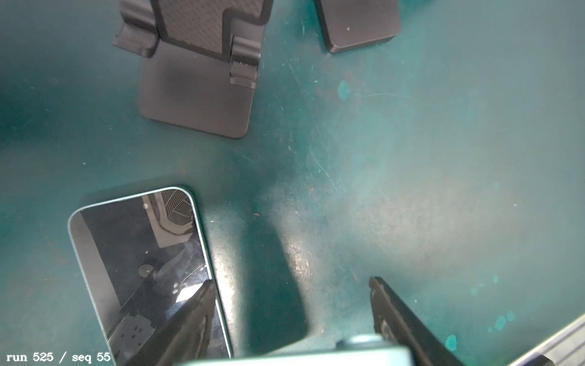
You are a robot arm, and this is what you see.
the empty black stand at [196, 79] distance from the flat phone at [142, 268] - 12.7 centimetres.
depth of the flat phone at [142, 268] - 14.0 centimetres.
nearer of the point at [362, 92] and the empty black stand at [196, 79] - The empty black stand at [196, 79].
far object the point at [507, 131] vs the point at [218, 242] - The point at [507, 131].
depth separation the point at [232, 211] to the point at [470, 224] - 6.5 centimetres.
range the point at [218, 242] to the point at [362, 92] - 16.9 centimetres.
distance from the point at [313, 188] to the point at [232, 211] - 6.8 centimetres.
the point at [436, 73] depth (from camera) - 20.2 centimetres.
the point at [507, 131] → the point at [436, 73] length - 11.5 centimetres.
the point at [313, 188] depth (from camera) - 17.5 centimetres.
